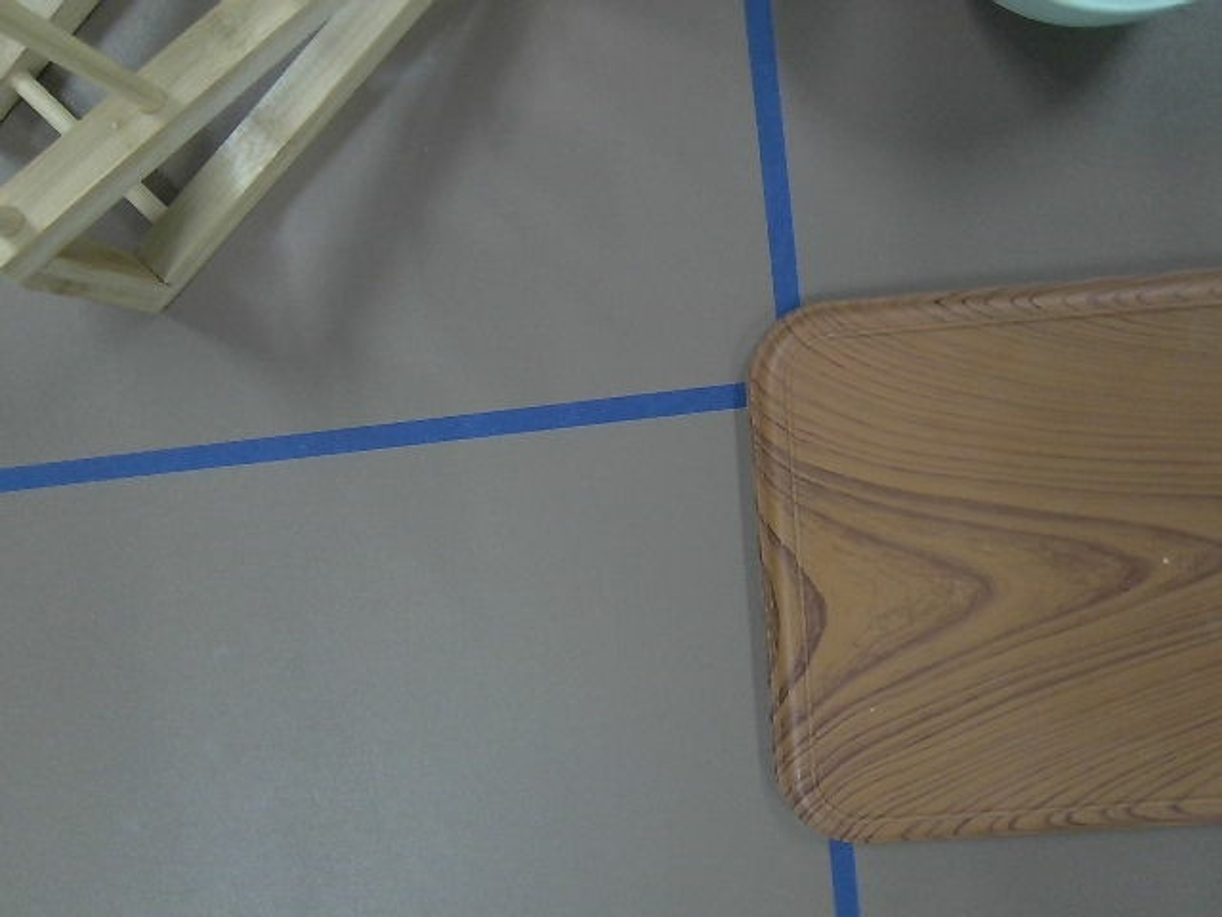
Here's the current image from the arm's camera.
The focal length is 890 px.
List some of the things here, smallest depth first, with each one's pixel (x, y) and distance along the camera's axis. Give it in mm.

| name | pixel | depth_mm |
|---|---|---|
| wooden dish rack | [149, 111] | 275 |
| brown wooden tray | [991, 520] | 341 |

